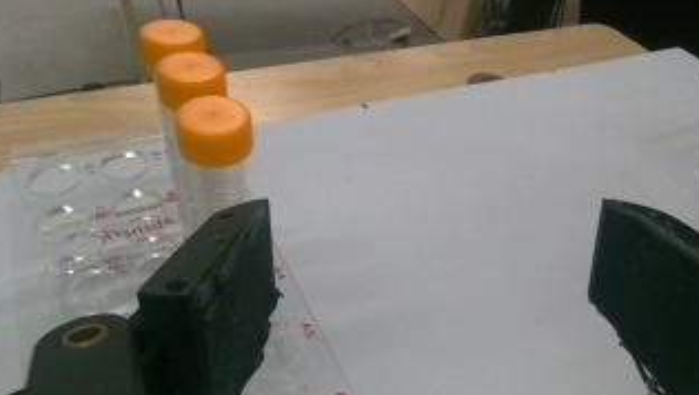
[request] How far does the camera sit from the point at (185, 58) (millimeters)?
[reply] 158 millimeters
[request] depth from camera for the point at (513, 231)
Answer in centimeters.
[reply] 28.8 centimeters
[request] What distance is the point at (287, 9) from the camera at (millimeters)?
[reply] 2028 millimeters
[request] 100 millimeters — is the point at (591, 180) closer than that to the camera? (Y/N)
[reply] N
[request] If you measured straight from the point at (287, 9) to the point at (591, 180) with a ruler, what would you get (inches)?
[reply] 74.9 inches
